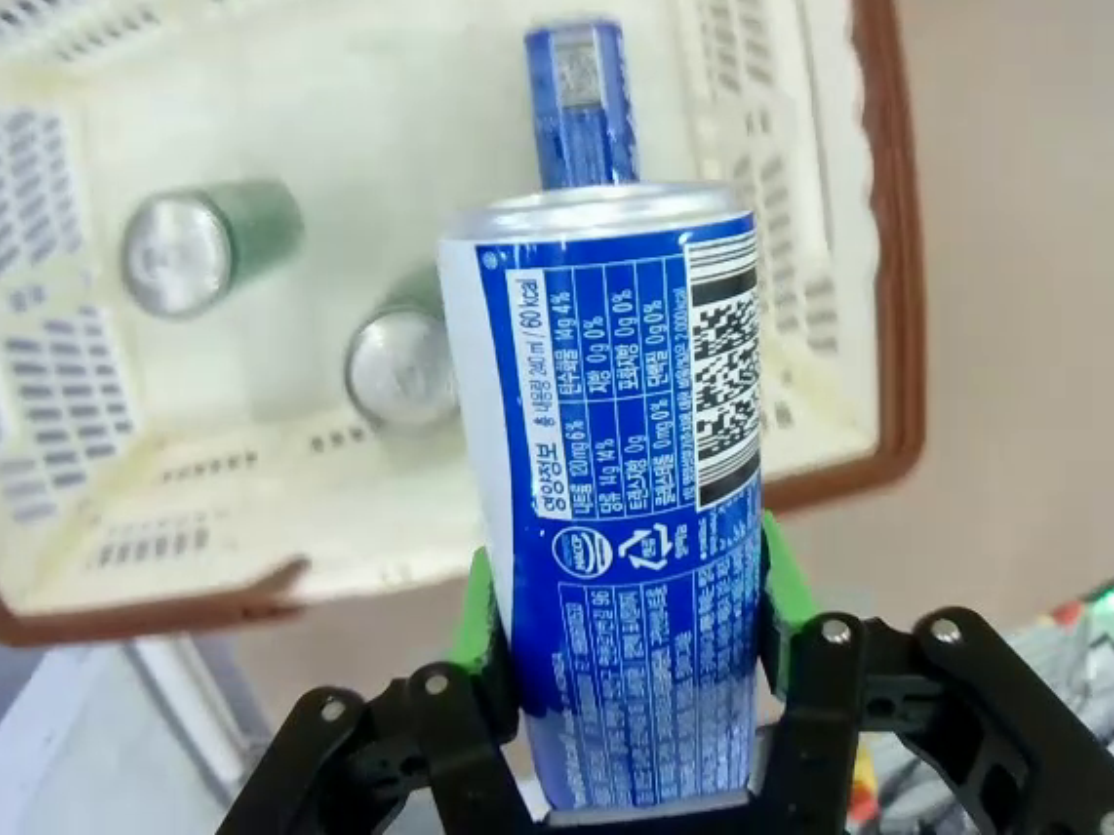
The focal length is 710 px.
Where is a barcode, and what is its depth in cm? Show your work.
Location: (724, 371)
Opposite edges: (721, 241), (730, 495)
Apparent size = sqrt((730 - 721)^2 + (495 - 241)^2) = 254 px
Real size ≈ 4.0 cm
Depth = focal length * real size / apparent size = 710 * 4.0 / 254 = 11.2 cm
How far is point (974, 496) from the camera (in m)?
0.51
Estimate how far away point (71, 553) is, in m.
0.27
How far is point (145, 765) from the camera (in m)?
1.35
